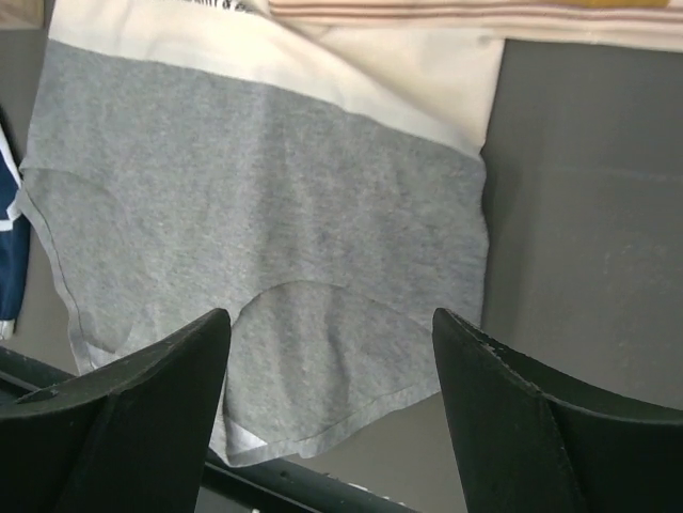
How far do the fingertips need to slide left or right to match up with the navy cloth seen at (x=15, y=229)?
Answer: Just about 24.7cm to the left.
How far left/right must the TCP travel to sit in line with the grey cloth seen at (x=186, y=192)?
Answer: Should be 9.1cm to the left.
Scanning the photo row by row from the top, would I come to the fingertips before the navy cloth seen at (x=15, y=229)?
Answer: No.
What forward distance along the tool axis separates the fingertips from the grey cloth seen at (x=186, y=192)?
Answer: Roughly 11.6cm ahead of the tips.
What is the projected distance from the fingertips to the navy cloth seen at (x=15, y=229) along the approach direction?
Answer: It's 14.3cm.
